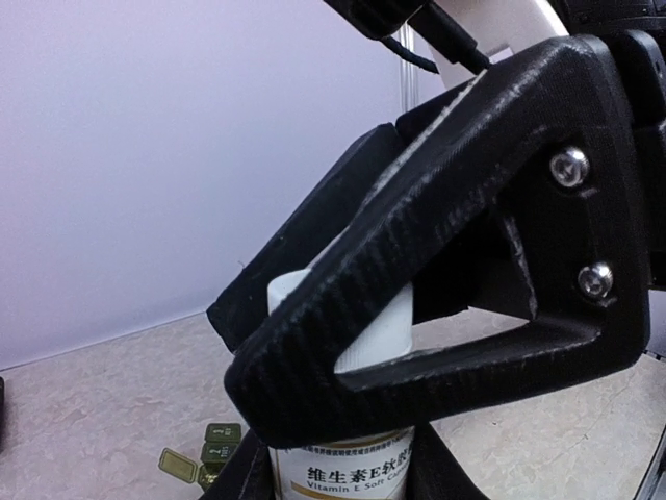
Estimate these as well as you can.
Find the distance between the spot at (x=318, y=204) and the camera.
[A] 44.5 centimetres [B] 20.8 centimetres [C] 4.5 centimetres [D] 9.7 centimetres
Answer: D
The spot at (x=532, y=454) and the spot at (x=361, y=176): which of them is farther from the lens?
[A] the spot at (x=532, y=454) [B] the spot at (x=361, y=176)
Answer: A
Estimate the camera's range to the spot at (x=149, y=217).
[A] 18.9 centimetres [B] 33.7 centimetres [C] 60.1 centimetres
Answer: C
